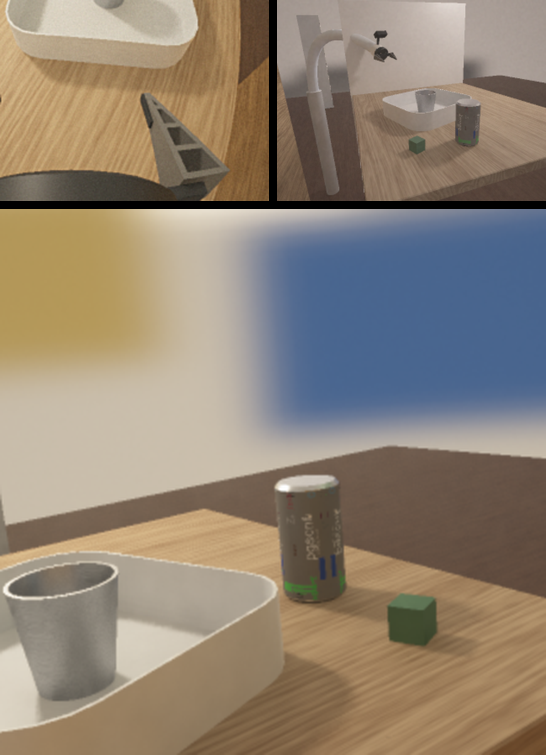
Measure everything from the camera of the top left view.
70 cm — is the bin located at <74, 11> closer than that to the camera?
Yes.
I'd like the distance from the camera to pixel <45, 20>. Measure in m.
0.382 m.
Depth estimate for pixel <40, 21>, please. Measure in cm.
37.9 cm.
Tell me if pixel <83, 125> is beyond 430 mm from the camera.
No.
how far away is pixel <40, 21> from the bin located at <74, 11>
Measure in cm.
6.7 cm.
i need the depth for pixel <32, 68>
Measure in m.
0.346 m.
